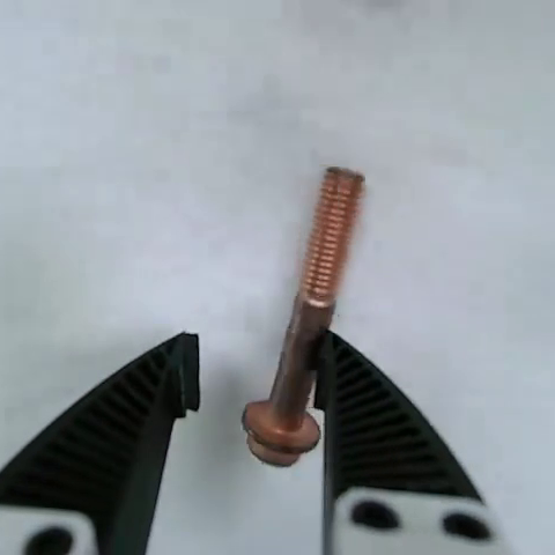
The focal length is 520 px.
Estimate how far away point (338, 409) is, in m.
0.10
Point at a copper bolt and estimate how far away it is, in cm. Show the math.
Pixel: (281, 430)
Edge pixels: (274, 464), (325, 173)
Apparent size = √((325 − 274)² + (464 − 173)²) = 295 px
Real size ≈ 7.4 cm
Depth = focal length × real size / apparent size = 520 × 7.4 / 295 = 13.0 cm
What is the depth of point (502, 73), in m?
0.11
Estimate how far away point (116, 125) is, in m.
0.12
